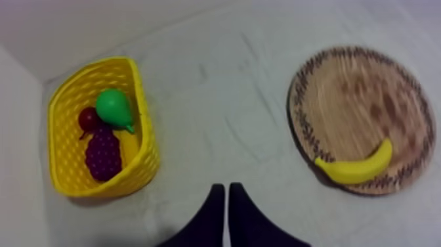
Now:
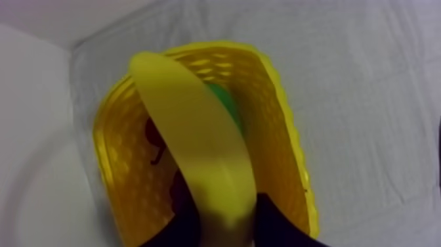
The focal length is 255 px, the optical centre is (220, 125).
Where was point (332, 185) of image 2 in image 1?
[201, 162]
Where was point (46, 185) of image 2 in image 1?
[18, 162]
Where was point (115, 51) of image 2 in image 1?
hidden
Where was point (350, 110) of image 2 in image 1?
[211, 111]
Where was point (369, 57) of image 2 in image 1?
[226, 77]
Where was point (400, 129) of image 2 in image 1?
[252, 117]
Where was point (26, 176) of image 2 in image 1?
[7, 149]
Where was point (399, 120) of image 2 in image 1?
[251, 111]
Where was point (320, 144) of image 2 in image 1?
[190, 135]
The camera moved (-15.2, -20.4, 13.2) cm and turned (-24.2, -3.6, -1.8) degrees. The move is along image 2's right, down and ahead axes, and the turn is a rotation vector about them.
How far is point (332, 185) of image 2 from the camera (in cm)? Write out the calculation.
Same point in image 1: (201, 162)
Lens distortion: too large to triangulate
Estimated depth: about 30.4 cm
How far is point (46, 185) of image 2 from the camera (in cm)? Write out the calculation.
Same point in image 1: (18, 162)
Lens distortion: too large to triangulate
Estimated depth: about 30.3 cm
